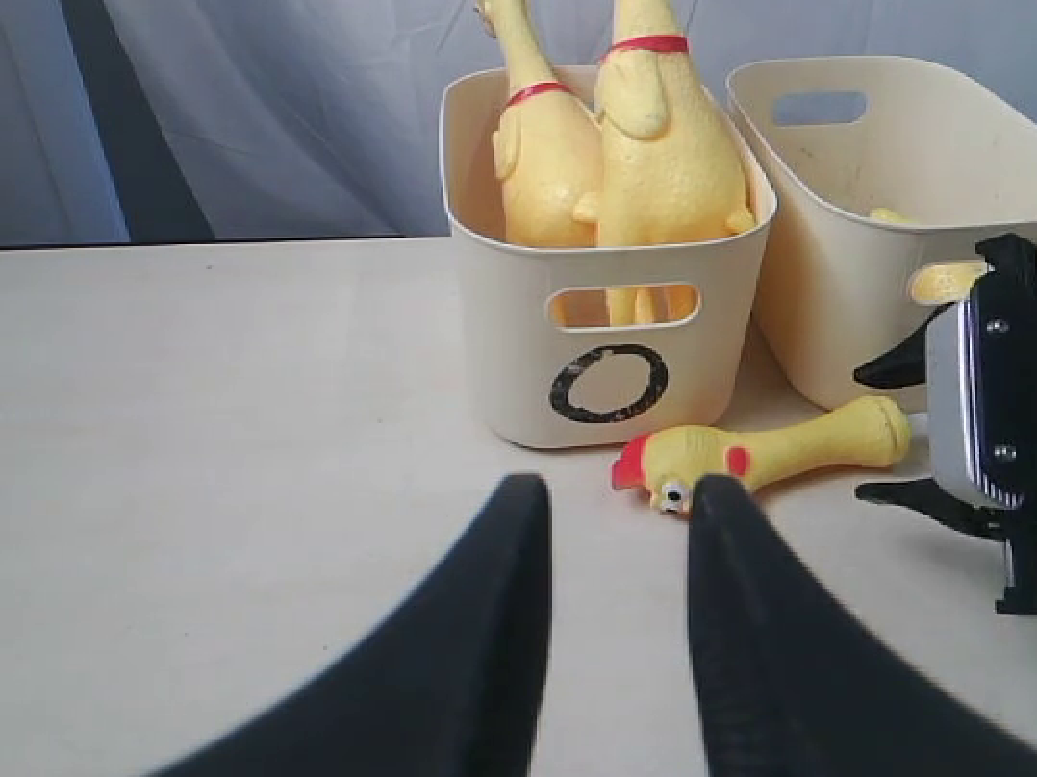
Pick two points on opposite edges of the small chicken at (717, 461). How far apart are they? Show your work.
Physical size: about 16.8 cm
Edges: (614, 486), (907, 418)
Apparent size = sqrt((907 - 614)^2 + (486 - 418)^2) = 301 px
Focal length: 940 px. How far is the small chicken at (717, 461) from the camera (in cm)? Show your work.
Depth = focal length * physical size / apparent size = 940 * 16.8 / 301 = 52.5 cm
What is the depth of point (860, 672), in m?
0.075
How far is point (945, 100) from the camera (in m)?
0.693
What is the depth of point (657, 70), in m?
0.526
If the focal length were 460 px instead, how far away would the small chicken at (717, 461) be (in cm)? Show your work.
Depth = focal length * physical size / apparent size = 460 * 16.8 / 301 = 25.7 cm
